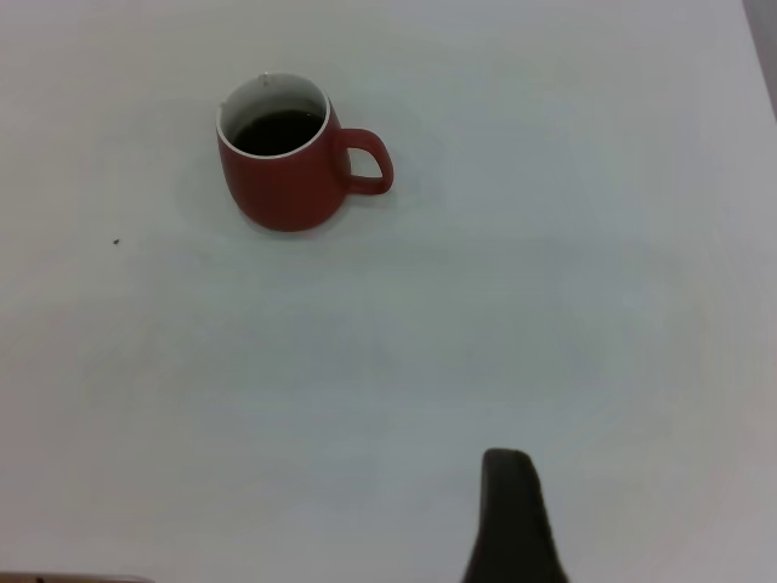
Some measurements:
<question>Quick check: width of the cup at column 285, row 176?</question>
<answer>9.0 centimeters</answer>
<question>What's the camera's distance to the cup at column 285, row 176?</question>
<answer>49.9 centimeters</answer>
